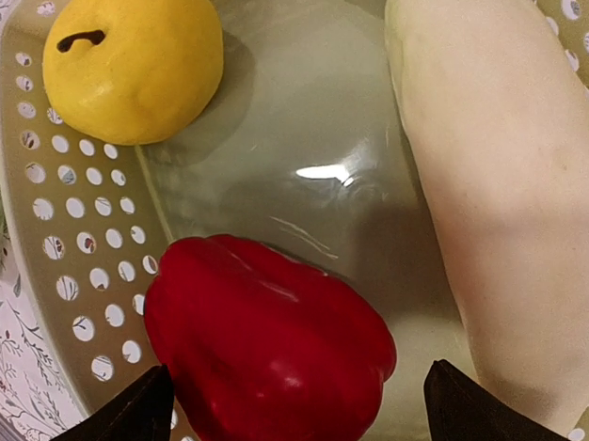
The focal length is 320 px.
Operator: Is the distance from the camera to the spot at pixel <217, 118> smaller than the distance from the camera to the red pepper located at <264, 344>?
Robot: Nope.
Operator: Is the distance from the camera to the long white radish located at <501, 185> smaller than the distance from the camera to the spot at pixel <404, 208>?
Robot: Yep.
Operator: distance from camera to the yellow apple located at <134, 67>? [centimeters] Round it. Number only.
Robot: 9
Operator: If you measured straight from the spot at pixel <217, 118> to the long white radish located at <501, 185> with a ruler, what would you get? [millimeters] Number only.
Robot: 123
